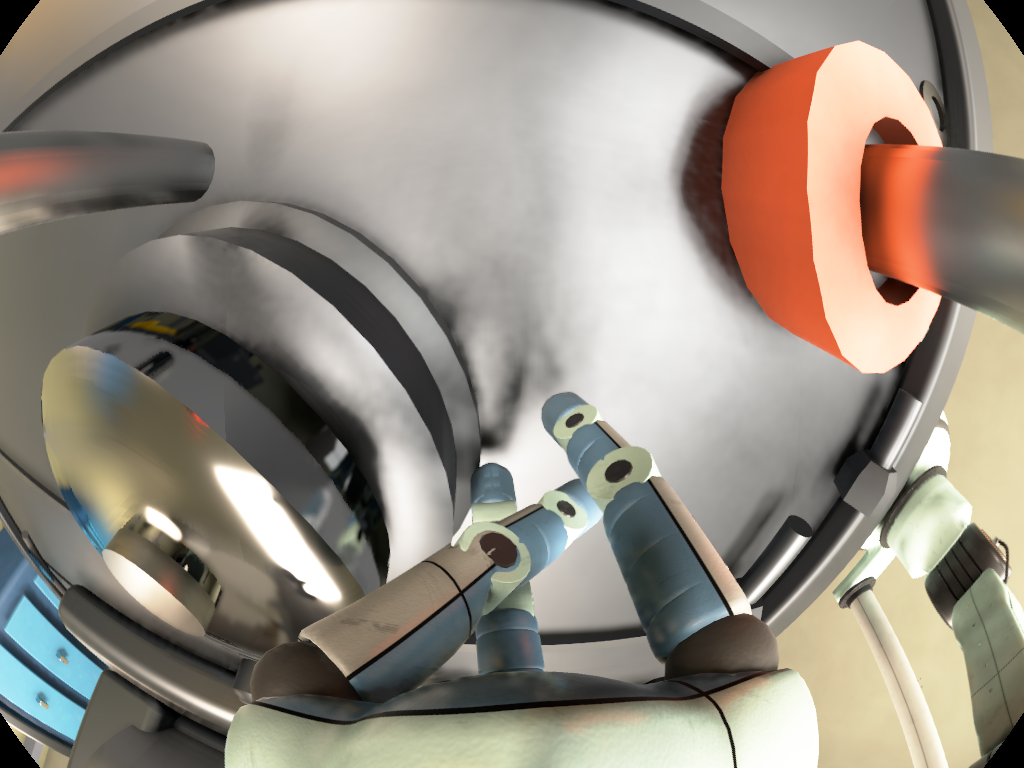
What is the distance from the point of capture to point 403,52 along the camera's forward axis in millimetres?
92

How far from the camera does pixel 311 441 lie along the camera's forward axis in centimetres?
8.4

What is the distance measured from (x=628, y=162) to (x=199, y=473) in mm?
163

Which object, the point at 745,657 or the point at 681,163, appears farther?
the point at 681,163

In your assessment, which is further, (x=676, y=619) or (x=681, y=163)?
(x=681, y=163)

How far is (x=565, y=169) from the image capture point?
0.12 metres

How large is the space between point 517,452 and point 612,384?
5.3cm

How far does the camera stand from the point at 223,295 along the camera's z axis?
0.08 metres

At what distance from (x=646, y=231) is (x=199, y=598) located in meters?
0.20

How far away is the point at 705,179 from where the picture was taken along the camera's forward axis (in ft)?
0.39

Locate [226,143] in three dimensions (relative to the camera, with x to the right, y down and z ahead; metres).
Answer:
(-0.119, -0.100, 0.096)

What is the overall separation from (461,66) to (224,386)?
0.423ft

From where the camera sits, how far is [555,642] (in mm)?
243

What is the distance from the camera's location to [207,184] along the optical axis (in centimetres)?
7.1

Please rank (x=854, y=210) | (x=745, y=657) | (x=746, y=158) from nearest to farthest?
1. (x=745, y=657)
2. (x=854, y=210)
3. (x=746, y=158)

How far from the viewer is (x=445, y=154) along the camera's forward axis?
0.368 ft

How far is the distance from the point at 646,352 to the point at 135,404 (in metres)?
0.17

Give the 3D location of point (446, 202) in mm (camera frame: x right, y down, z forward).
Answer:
(-24, -66, 120)

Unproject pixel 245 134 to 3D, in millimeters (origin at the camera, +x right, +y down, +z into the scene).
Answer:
(-108, -101, 96)

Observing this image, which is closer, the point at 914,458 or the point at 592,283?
the point at 592,283

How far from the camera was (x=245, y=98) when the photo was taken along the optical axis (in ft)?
0.29

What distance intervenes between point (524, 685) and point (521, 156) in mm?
141

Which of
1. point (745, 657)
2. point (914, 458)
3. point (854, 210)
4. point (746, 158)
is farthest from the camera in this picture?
point (914, 458)
